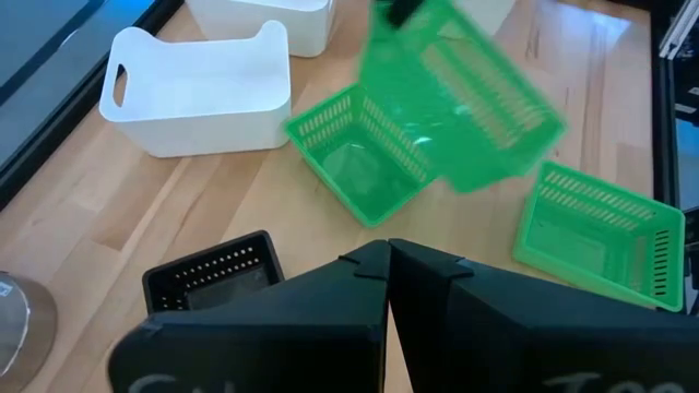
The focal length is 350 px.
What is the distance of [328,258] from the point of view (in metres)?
0.388

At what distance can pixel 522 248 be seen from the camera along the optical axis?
1.210 feet

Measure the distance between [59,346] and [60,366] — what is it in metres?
0.018

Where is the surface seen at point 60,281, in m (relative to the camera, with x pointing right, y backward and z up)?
(-0.300, -0.360, -0.083)

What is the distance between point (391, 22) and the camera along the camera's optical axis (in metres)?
0.264

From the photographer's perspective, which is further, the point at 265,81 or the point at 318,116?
the point at 265,81

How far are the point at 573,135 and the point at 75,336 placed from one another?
63.2 cm

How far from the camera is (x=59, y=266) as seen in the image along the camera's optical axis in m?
0.365

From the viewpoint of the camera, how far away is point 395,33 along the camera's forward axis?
271 millimetres

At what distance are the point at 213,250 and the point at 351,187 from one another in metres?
0.176

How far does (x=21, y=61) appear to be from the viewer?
1582 mm

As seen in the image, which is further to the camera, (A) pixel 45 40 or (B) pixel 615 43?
(A) pixel 45 40

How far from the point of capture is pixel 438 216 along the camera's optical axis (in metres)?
0.417

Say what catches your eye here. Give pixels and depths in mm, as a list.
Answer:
- black basket (213,272): 343 mm

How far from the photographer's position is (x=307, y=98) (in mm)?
483

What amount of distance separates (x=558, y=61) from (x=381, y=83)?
0.384 meters

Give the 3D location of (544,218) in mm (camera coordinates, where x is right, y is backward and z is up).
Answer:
(231, -423, -22)

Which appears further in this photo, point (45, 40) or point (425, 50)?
point (45, 40)
